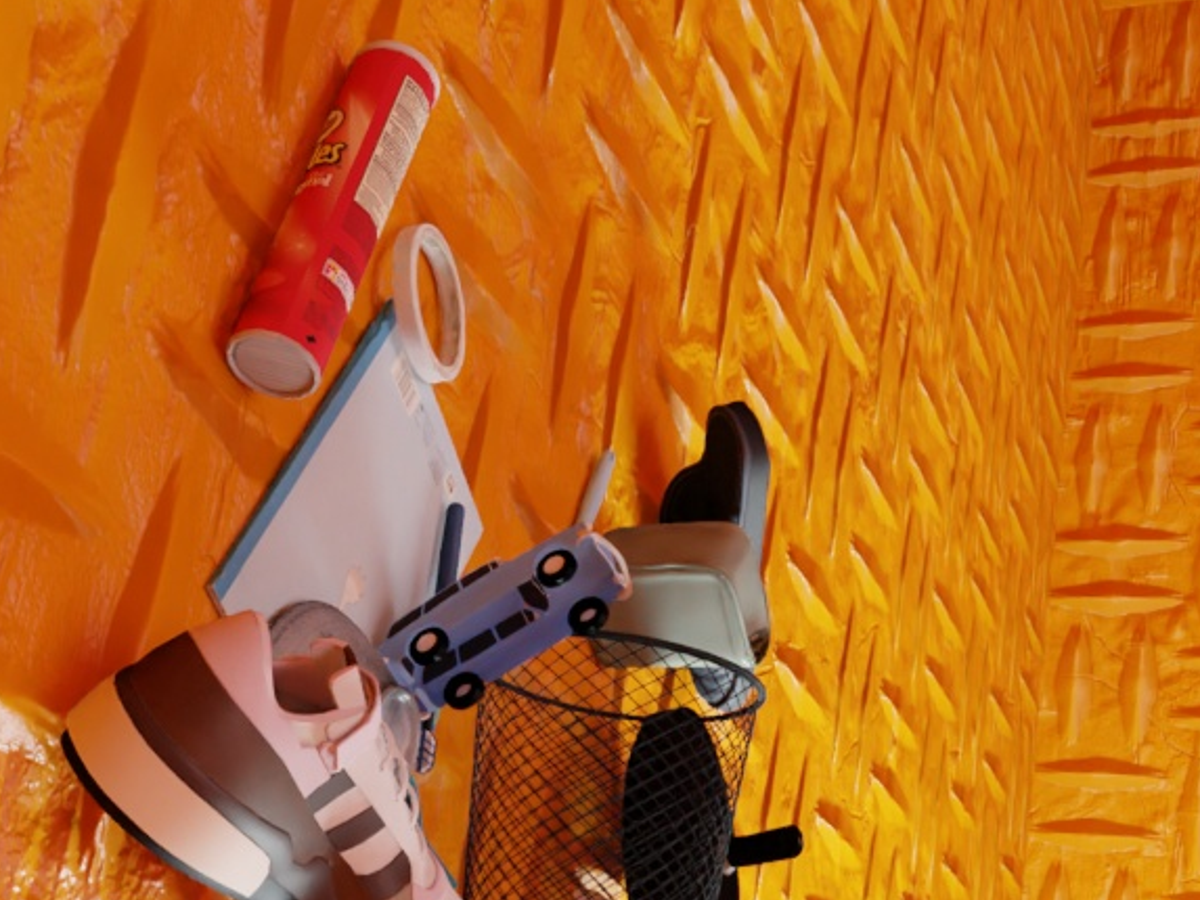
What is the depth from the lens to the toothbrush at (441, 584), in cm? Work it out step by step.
Opposite edges: (456, 503), (421, 773)
True size across the line of sight ≈ 16.3 cm
Apparent size = √((456 − 421)² + (773 − 503)²) = 272 px
Focal length ≈ 1920 px
Depth = focal length × true size ÷ apparent size = 1920 × 16.3 ÷ 272 = 115.1 cm
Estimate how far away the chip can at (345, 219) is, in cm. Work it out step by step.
Opposite edges: (404, 43), (260, 392)
True size across the line of sight ≈ 19.9 cm
Apparent size = √((404 − 260)² + (392 − 43)²) = 378 px
Depth = focal length × true size ÷ apparent size = 1920 × 19.9 ÷ 378 = 101.1 cm
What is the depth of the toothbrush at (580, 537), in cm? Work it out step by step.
Opposite edges: (615, 455), (534, 581)
True size across the line of sight ≈ 10.7 cm
Apparent size = √((615 − 534)² + (581 − 455)²) = 150 px
Depth = focal length × true size ÷ apparent size = 1920 × 10.7 ÷ 150 = 137.0 cm
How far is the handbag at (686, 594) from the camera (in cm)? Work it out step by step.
Opposite edges: (603, 631), (769, 631)
True size across the line of sight ≈ 12.0 cm
Apparent size = 769 − 603 = 166 px
Depth = focal length × true size ÷ apparent size = 1920 × 12.0 ÷ 166 = 138.8 cm
